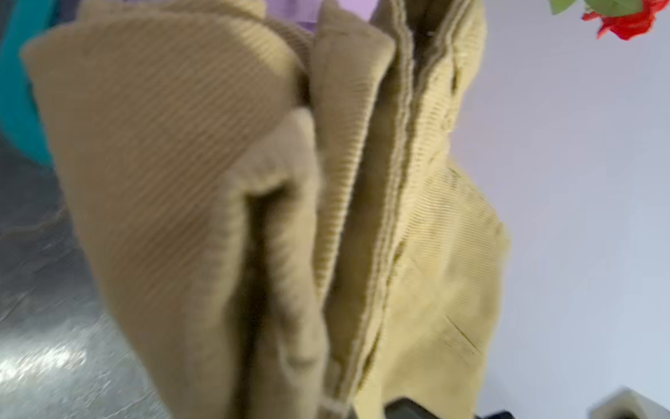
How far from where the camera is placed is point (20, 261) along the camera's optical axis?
0.244 meters

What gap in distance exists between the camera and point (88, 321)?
300 mm

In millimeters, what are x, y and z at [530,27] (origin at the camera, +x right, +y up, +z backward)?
(321, 291, -709)

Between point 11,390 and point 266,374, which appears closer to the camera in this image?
point 266,374

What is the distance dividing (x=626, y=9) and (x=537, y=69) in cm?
24.0

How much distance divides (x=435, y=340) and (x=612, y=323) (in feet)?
1.982

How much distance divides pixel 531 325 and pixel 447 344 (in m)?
0.581

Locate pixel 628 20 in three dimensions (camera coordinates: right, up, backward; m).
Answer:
(0.327, 0.206, -0.502)

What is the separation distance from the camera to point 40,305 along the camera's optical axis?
0.860ft

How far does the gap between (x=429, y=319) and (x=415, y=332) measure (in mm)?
10

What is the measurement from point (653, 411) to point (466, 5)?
209mm

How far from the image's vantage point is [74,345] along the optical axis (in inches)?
11.51

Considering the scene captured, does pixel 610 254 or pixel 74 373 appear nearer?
pixel 74 373

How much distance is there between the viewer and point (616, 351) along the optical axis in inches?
27.83

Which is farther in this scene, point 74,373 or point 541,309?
point 541,309

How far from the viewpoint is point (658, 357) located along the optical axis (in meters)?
0.689

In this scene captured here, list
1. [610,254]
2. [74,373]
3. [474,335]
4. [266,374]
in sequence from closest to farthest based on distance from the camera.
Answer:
[266,374] → [474,335] → [74,373] → [610,254]

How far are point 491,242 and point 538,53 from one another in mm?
595

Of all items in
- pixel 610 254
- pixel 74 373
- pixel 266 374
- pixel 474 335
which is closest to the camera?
pixel 266 374

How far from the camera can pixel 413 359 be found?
22.6 cm

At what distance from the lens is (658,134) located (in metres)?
0.665

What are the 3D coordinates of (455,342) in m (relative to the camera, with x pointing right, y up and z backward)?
(0.062, -0.067, -0.234)

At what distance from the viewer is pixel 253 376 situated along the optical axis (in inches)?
2.43
